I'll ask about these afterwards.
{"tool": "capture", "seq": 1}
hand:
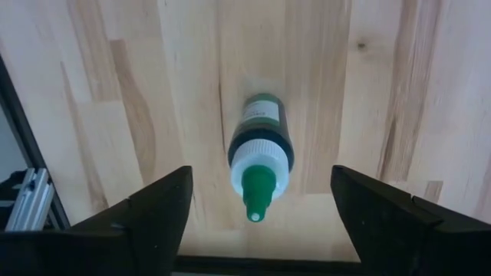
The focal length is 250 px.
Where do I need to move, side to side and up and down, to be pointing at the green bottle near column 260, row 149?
Move the gripper 0.4 cm left and 1.2 cm up.
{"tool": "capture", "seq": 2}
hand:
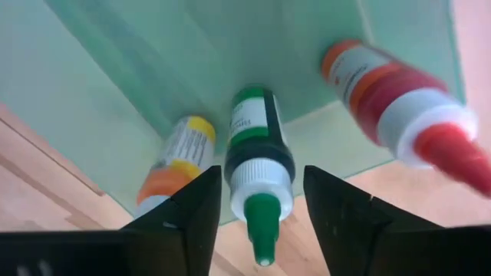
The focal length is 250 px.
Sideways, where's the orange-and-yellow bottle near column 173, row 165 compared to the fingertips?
5.0 cm left or so.
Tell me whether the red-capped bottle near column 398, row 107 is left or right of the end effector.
Easy: right.
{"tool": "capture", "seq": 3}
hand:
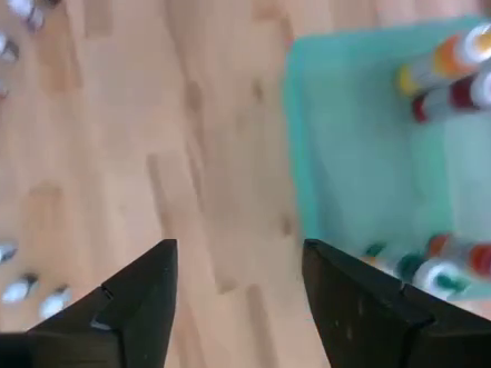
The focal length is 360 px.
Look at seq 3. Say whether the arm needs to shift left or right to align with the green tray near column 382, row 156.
I'd say right.
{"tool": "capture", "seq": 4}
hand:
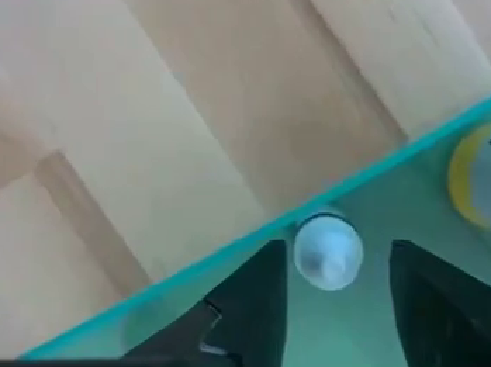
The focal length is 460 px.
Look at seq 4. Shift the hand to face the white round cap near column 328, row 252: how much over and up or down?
Adjust 0.5 cm left and 0.4 cm up.
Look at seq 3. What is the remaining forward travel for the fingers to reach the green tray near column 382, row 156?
Around 27.5 cm to go.
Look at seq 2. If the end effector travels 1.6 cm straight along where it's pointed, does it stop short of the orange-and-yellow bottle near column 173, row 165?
yes
